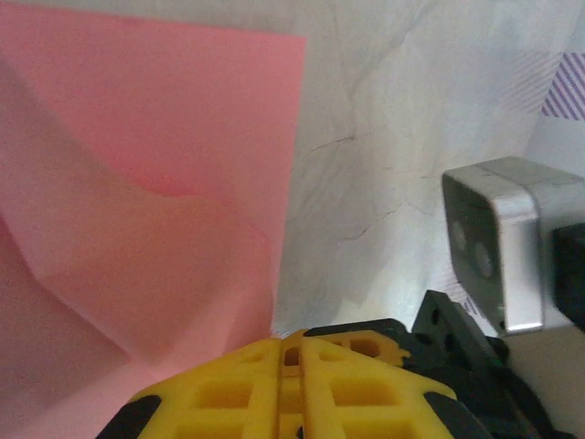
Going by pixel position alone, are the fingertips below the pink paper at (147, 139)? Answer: yes
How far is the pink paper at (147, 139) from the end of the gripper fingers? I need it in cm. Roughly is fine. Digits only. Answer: 6
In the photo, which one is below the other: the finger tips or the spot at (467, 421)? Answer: the spot at (467, 421)
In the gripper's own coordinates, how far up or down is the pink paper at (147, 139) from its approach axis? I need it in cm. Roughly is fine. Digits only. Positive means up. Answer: 6
